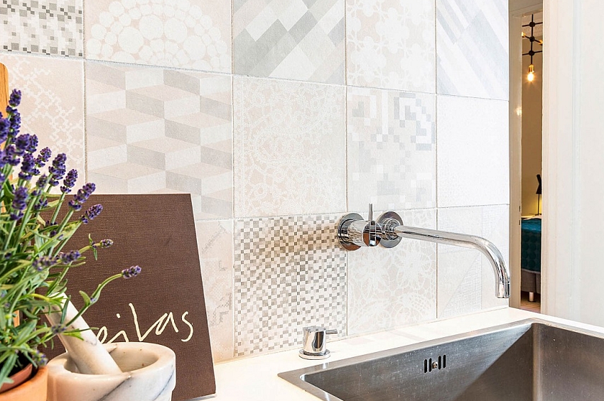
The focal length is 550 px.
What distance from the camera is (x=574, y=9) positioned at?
1.52 m

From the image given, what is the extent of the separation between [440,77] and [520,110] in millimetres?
2607

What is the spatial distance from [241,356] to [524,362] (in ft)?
2.14

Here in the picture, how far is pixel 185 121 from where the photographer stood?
3.09 feet

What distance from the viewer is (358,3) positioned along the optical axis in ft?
3.72

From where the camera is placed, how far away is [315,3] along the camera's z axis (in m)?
1.08

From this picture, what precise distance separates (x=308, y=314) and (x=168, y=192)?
377 millimetres

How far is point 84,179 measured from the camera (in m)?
0.85

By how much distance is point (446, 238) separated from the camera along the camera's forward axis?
1.01 meters

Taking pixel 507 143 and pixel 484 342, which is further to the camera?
pixel 507 143

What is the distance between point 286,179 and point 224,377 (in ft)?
1.22

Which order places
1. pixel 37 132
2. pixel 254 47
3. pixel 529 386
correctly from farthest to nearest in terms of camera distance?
1. pixel 529 386
2. pixel 254 47
3. pixel 37 132

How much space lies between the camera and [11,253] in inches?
17.7

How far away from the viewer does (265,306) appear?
1038 mm

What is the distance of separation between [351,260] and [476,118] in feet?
1.62

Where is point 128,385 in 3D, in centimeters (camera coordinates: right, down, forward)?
(-18, 19, 56)

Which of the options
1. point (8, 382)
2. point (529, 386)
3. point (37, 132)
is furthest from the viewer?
point (529, 386)

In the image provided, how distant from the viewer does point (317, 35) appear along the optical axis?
3.56 ft

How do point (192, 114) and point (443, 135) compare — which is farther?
point (443, 135)

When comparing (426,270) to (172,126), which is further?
(426,270)

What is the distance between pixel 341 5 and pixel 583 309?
111cm

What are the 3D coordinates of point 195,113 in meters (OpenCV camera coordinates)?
(-0.18, -0.15, 0.95)

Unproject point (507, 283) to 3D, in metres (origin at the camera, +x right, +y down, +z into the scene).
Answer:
(0.36, 0.14, 0.96)
